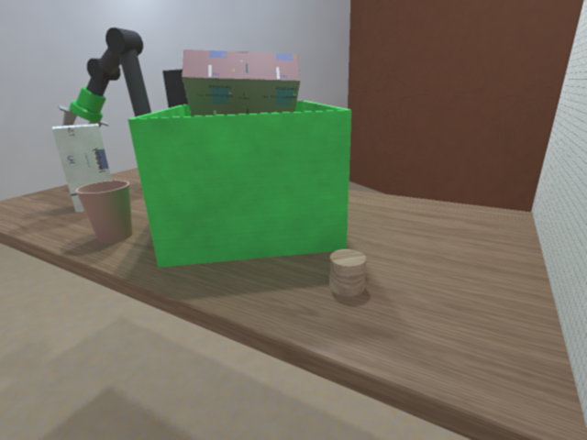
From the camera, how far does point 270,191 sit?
495mm

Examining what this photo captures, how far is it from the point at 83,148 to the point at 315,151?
55.7 cm

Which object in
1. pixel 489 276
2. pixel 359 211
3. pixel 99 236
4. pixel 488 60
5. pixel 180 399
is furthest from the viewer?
pixel 488 60

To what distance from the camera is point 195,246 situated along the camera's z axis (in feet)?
1.676

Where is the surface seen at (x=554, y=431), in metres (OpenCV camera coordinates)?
(0.201, 0.163, 0.257)

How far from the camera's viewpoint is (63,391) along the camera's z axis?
1.336 meters

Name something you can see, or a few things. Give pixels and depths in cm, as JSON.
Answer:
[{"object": "cup", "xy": [107, 209], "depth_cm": 57.5}, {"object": "box", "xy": [82, 157], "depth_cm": 73.7}, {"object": "cylinder", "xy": [348, 272], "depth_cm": 41.6}]

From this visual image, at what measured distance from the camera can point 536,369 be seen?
31.1cm

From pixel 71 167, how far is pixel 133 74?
0.917 ft

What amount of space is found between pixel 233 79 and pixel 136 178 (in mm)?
610

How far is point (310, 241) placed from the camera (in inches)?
21.06

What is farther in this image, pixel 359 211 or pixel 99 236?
pixel 359 211

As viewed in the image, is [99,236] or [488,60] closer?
[99,236]

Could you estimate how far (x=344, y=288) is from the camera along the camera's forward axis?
0.425m

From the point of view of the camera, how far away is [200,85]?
23.87 inches

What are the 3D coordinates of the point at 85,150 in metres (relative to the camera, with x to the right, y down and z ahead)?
(-0.460, -0.153, 0.737)

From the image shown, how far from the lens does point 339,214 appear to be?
1.721 feet

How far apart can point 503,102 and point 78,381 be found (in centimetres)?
297.3
